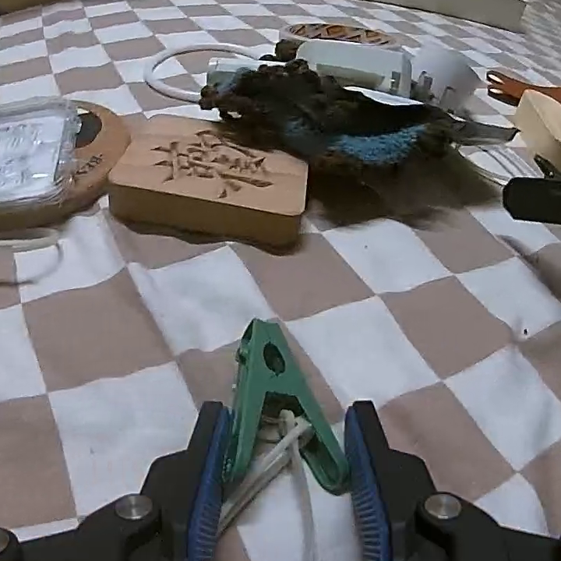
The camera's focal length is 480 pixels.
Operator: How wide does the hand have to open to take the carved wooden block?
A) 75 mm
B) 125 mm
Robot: A
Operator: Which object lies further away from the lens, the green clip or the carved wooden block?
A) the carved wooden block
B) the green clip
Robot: A
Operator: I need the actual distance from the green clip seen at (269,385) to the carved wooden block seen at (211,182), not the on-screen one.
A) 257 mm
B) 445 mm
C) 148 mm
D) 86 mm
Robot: D
